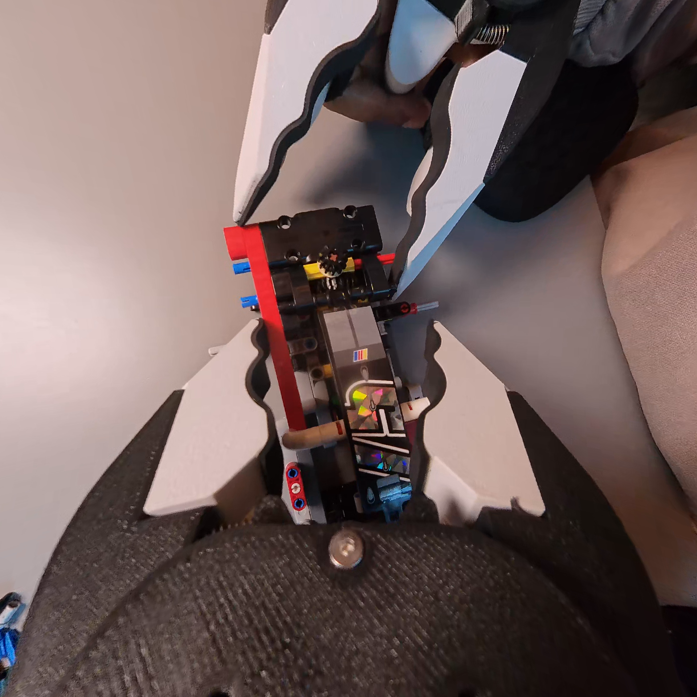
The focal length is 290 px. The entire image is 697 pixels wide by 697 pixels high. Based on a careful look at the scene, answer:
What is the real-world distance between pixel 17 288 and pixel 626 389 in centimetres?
40.0

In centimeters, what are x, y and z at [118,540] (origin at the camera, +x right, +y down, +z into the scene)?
(-4.3, 3.6, 5.4)

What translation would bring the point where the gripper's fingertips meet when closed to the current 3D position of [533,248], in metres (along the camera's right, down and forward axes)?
(0.139, -0.061, 0.067)

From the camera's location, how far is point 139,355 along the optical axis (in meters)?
0.162

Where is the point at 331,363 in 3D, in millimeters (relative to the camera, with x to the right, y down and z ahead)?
(-7, 6, 118)

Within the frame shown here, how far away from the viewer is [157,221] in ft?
0.554

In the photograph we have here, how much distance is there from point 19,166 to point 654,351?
40.6 cm

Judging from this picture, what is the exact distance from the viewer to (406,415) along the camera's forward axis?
0.125m

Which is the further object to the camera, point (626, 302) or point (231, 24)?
point (626, 302)

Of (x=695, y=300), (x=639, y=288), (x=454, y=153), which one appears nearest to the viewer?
(x=454, y=153)

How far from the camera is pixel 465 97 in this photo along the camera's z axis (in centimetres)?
11.3

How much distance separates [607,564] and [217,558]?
0.223 ft

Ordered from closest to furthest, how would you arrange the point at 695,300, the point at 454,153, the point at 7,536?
1. the point at 454,153
2. the point at 7,536
3. the point at 695,300

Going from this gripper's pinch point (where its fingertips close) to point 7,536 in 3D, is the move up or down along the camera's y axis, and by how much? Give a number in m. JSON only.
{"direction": "down", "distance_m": 0.107}

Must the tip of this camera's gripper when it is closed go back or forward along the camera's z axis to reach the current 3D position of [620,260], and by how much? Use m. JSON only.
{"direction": "forward", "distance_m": 0.059}

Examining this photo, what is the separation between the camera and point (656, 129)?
0.241 m

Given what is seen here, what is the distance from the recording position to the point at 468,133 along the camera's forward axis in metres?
0.117

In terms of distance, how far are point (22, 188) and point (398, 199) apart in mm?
214

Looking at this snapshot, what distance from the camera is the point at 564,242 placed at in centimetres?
22.5

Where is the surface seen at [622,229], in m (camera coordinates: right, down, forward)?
(0.201, -0.088, 0.215)

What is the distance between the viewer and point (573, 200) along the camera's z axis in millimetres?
230

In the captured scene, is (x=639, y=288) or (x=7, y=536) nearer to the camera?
(x=7, y=536)

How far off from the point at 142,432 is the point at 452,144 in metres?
0.147

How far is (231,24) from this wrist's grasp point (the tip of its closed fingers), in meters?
0.207

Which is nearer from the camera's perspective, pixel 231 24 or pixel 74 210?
pixel 74 210

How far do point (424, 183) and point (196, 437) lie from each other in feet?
0.430

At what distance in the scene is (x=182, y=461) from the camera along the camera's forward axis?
6.8 cm
